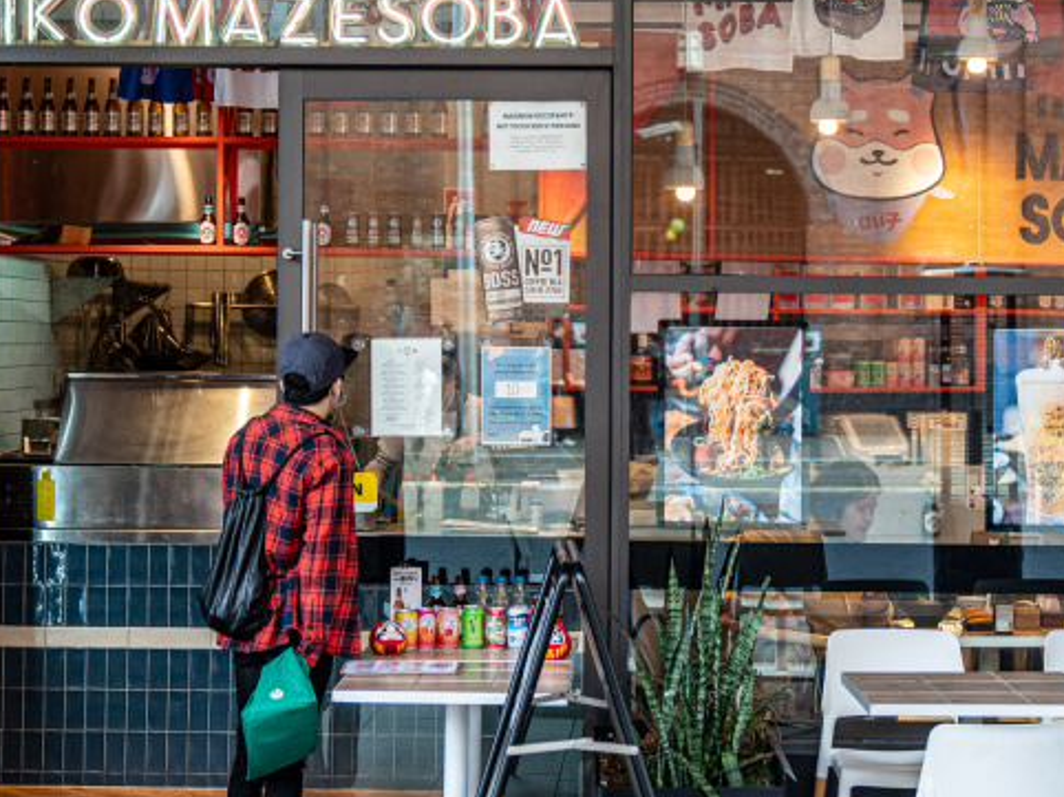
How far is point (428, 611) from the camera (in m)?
5.551
